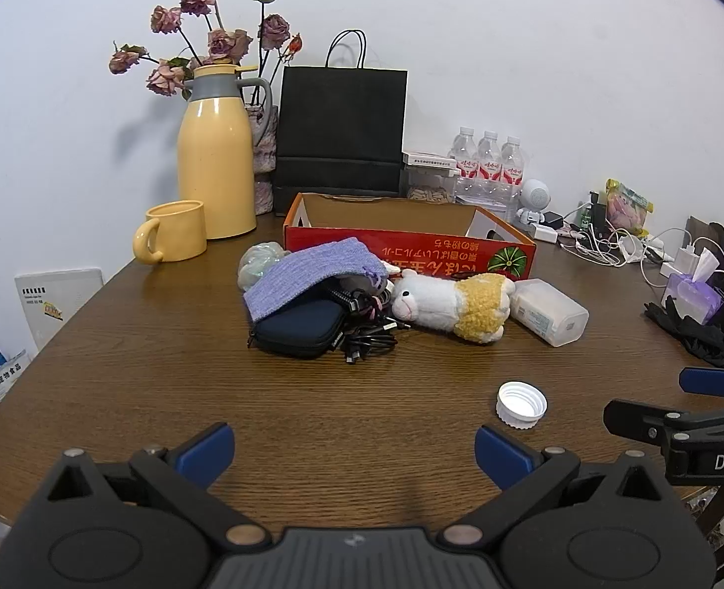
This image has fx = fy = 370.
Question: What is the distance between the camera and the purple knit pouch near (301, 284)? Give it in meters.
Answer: 0.329 meters

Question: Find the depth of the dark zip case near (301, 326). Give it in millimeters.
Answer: 311 millimeters

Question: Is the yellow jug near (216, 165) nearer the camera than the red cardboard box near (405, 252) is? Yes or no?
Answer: no

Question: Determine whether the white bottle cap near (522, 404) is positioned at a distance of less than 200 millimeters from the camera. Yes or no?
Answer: no

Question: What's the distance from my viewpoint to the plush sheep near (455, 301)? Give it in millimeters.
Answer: 341 millimeters

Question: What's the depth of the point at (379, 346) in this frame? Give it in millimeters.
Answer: 327 millimeters

